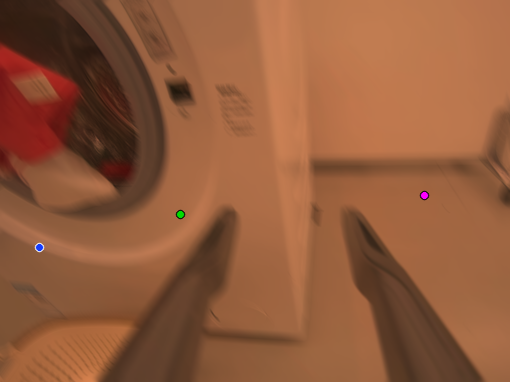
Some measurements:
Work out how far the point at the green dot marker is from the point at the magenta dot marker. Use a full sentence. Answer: The real-world distance between the point at the green dot marker and the point at the magenta dot marker is approximately 30.1in.
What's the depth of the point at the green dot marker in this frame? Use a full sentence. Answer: The distance between the camera and the point at the green dot marker comes out to 14.5in.
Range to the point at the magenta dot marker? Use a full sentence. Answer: From where the picture was taken, the point at the magenta dot marker is about 31.5in away.
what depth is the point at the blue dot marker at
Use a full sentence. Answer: The camera is separated from the point at the blue dot marker by 17.4in.
